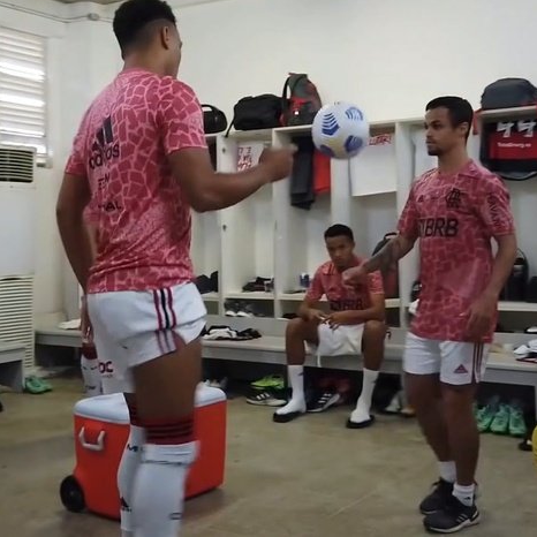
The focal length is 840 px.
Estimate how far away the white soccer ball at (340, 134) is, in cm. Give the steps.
Endpoints: (311, 130), (369, 130)
Actual size ≈ 21.5 cm
Apparent size = 369 - 311 = 58 px
Distance = focal length × actual size / apparent size = 840 × 21.5 / 58 = 311.4 cm
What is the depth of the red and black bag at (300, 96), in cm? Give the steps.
Endpoints: (302, 73), (302, 125)
Actual size ≈ 38.3 cm
Apparent size = 125 - 73 = 52 px
Distance = focal length × actual size / apparent size = 840 × 38.3 / 52 = 618.7 cm
